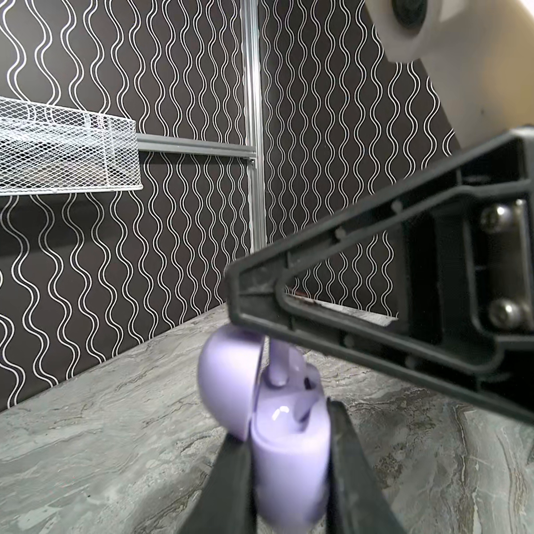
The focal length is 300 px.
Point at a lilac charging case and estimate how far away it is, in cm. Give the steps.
Pixel: (268, 408)
Endpoints: (242, 440), (325, 398)
Size in the image = √((325 − 242)² + (440 − 398)²) = 93 px
Real size ≈ 2.2 cm
Depth = focal length × real size / size in the image = 300 × 2.2 / 93 = 7.1 cm
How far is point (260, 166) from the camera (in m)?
0.93
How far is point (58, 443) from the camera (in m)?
0.40
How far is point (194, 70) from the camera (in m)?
0.74
